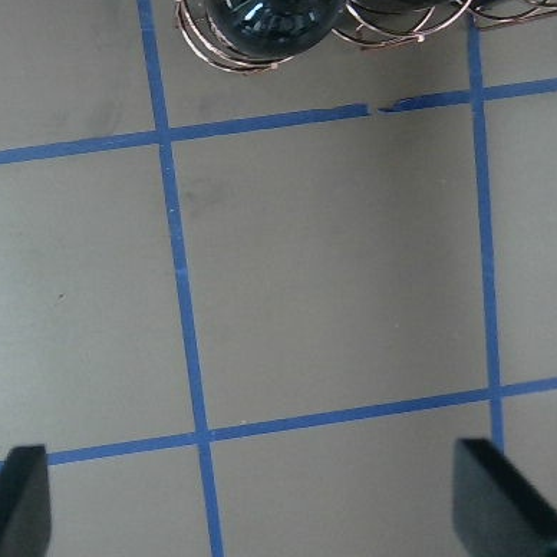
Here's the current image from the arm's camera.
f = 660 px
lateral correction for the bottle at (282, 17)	right
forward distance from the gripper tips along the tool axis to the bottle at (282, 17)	176mm
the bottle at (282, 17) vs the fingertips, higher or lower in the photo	higher
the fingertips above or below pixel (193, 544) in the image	above
